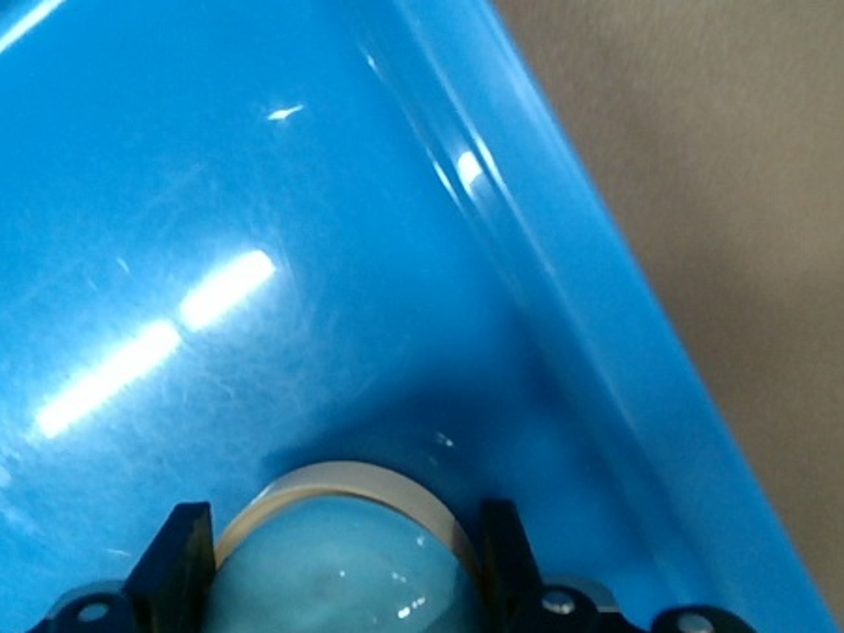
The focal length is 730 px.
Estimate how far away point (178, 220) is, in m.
0.163
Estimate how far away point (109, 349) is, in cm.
17.2
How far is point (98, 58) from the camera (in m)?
0.162
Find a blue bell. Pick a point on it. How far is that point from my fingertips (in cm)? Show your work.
Where the fingertips would meet: pixel (344, 532), depth ≈ 16.4 cm
Blue bell: pixel (332, 624), depth ≈ 11.7 cm
Forward = object depth - fingertip depth = 11.7 - 16.4 = -4.7 cm
Right of the fingertips ≈ 0.1 cm
Down from the fingertips ≈ -0.2 cm
Straight-line distance = sqrt(forward^2 + right^2 + down^2) = sqrt((-4.7)^2 + 0.1^2 + (-0.2)^2) = 4.7 cm
